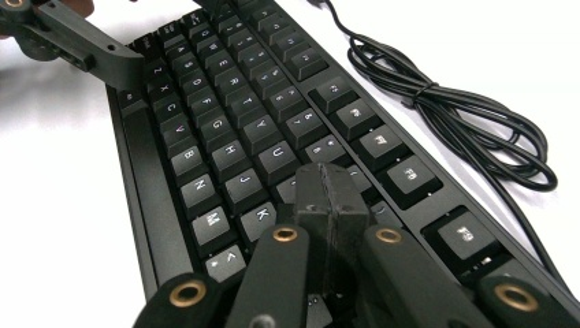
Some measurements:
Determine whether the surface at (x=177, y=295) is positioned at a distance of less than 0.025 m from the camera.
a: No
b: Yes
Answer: a
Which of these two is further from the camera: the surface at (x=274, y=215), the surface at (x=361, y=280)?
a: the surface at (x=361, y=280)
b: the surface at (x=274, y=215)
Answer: b
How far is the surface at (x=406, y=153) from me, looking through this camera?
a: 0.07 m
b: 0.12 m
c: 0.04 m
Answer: b
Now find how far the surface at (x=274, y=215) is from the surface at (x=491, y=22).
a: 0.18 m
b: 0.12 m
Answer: a
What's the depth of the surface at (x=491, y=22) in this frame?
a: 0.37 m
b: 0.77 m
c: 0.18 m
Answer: c
